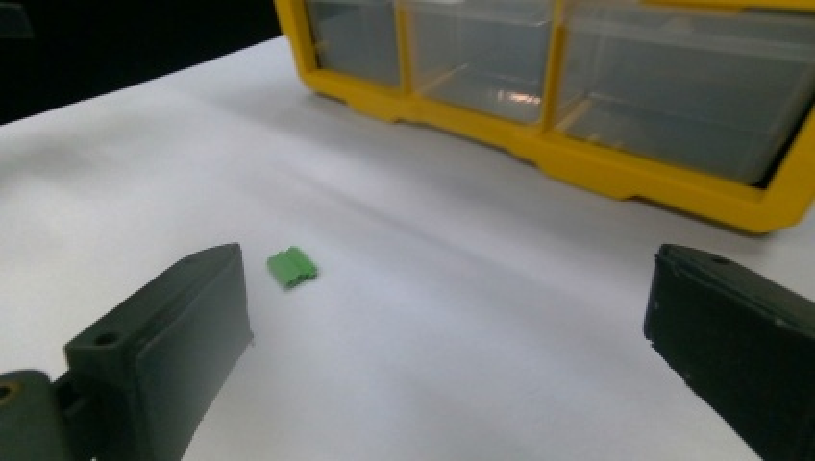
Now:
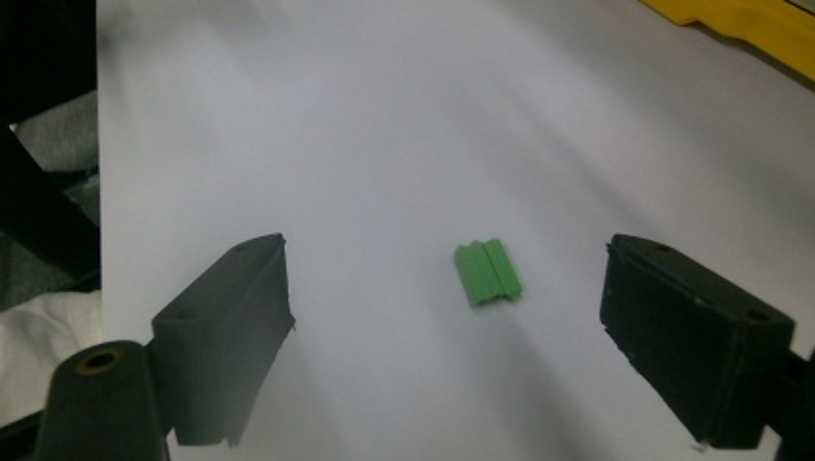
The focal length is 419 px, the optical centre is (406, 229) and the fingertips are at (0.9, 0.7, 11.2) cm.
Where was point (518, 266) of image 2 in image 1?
[311, 256]
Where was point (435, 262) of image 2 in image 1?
[255, 273]
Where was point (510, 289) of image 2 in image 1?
[308, 270]
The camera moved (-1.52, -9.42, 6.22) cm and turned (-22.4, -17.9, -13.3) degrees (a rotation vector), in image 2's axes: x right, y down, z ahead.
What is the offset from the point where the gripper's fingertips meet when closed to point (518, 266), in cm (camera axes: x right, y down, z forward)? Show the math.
Same point in image 1: (311, 256)
Lens distortion: small
With the camera's turn undone = (311, 256) rotated by (22.4, 17.9, 13.3) degrees = (459, 80)
Shift in y = 80 - 266 = -186 px
Pixels from centre = 80 - 229 = -149 px
Depth = (focal length * move down - pixels from centre * move ahead) / shift = (419 * (-9.42) - (-149) * 6.22) / (-186) = (-3946.98 - (-926.78)) / (-186) = -3020.2 / (-186) = 16.2 cm
Right of the camera = (x - centre x) * depth / focal length = (518 - 406) * 16.2 / 419 = 4.3 cm
Down from the camera = (y - centre y) * depth / focal length = (266 - 229) * 16.2 / 419 = 1.4 cm
Offset = (right, down, depth) - fingertips = (4.3, 1.4, 16.2) - (0.9, 0.7, 11.2) = (3.4, 0.7, 5.0) cm
Is that point where the fingertips would close? no
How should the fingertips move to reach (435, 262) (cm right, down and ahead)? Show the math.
Same point in image 1: (255, 273)
Lens distortion: small
With the camera's turn undone = (255, 273) rotated by (22.4, 17.9, 13.3) degrees = (402, 87)
Shift in y = 87 - 262 = -175 px
Pixels from centre = 87 - 229 = -142 px
Depth = (focal length * move down - pixels from centre * move ahead) / shift = (419 * (-9.42) - (-142) * 6.22) / (-175) = (-3946.98 - (-883.24)) / (-175) = -3063.74 / (-175) = 17.5 cm
Right of the camera = (x - centre x) * depth / focal length = (435 - 406) * 17.5 / 419 = 1.2 cm
Down from the camera = (y - centre y) * depth / focal length = (262 - 229) * 17.5 / 419 = 1.4 cm
Offset = (right, down, depth) - fingertips = (1.2, 1.4, 17.5) - (0.9, 0.7, 11.2) = (0.3, 0.7, 6.3) cm
Is that point where the fingertips would close? no
